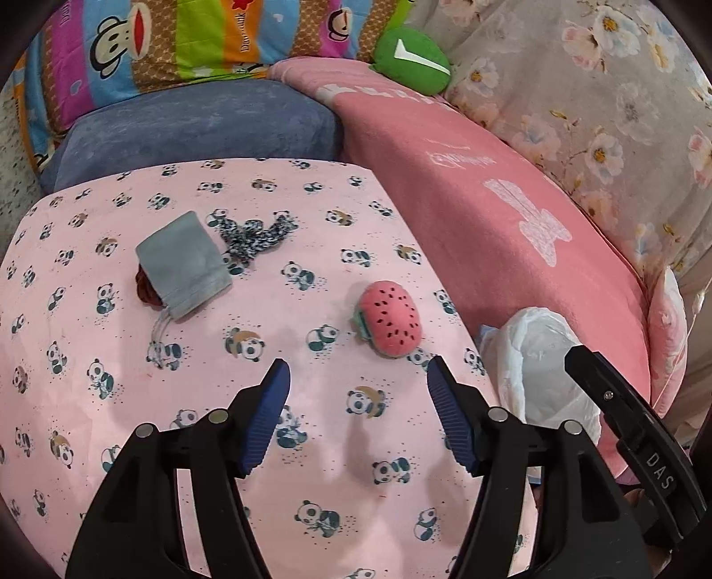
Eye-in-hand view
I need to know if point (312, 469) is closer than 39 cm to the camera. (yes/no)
Yes
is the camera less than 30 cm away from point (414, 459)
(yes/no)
Yes
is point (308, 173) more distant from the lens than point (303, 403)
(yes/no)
Yes
